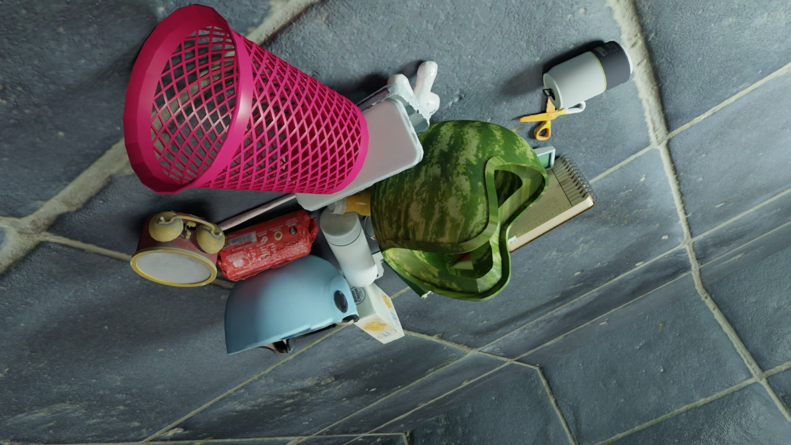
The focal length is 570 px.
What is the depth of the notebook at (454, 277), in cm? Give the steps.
Opposite edges: (389, 266), (508, 253)
Physical size across the view ≈ 21.4 cm
Apparent size = √((508 - 389)² + (266 - 253)²) = 120 px
Depth = focal length × physical size / apparent size = 570 × 21.4 / 120 = 101.7 cm
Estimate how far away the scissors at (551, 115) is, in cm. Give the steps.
Opposite edges: (535, 139), (582, 101)
Physical size across the view ≈ 10.1 cm
Apparent size = √((582 - 535)² + (139 - 101)²) = 60 px
Depth = focal length × physical size / apparent size = 570 × 10.1 / 60 = 96.0 cm
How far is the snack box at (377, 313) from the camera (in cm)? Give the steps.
Opposite edges: (363, 287), (385, 343)
Physical size across the view ≈ 13.5 cm
Apparent size = √((385 - 363)² + (343 - 287)²) = 60 px
Depth = focal length × physical size / apparent size = 570 × 13.5 / 60 = 128.2 cm
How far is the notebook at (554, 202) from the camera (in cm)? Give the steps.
Opposite edges: (507, 244), (595, 194)
Physical size across the view ≈ 17.8 cm
Apparent size = √((595 - 507)² + (244 - 194)²) = 101 px
Depth = focal length × physical size / apparent size = 570 × 17.8 / 101 = 100.5 cm
